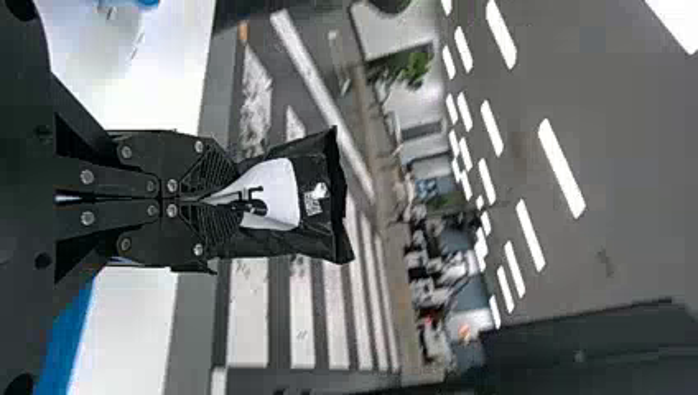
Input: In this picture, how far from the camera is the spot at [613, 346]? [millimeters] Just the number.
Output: 1240
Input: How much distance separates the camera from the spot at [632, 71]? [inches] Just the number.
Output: 102.3
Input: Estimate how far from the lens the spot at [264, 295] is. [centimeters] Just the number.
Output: 218.0
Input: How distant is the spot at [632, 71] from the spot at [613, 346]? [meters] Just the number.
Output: 2.287
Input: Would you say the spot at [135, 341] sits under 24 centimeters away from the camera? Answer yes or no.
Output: no
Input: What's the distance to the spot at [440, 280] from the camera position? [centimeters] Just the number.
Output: 780.5
